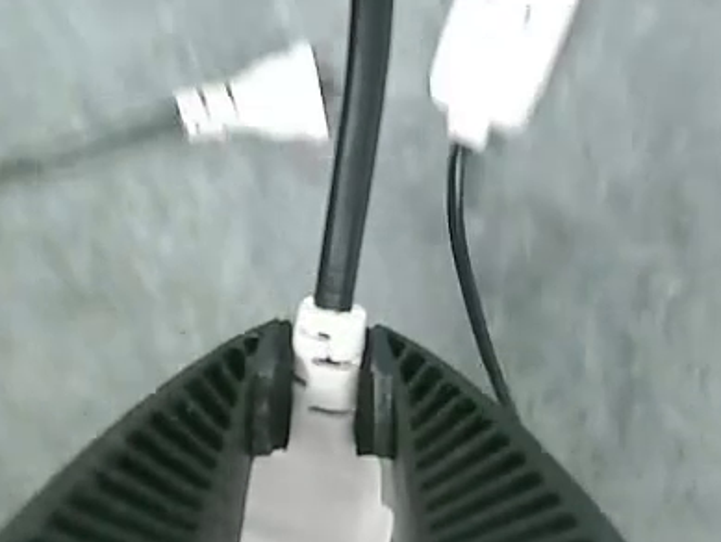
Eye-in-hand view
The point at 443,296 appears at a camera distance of 26.1 centimeters.
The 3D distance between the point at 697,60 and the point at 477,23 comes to 8.3 centimeters.
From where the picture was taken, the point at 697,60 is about 26.9 centimeters away.
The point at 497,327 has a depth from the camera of 26.7 centimeters.
